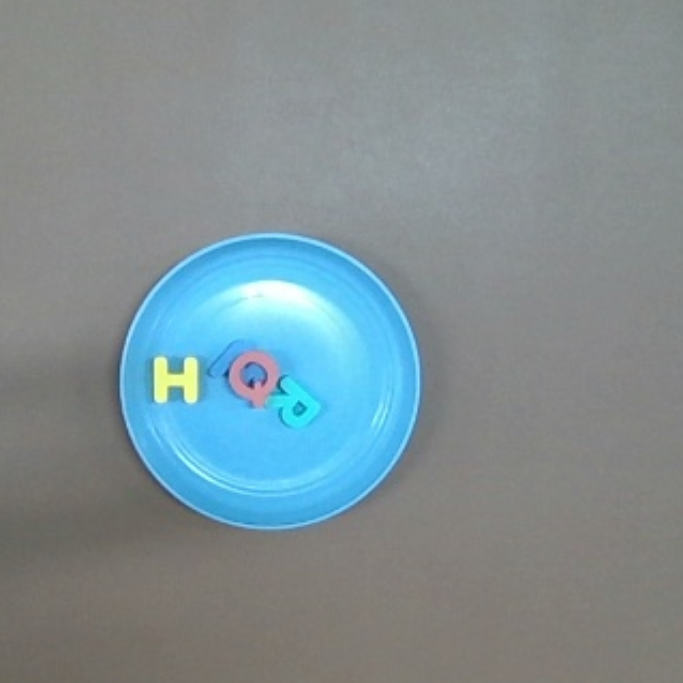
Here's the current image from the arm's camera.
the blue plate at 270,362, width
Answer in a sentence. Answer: The real width of the blue plate at 270,362 is roughly 0.20 meters.
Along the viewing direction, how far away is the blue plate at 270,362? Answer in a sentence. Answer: Looking through the camera, the blue plate at 270,362 is about 0.55 meters away.
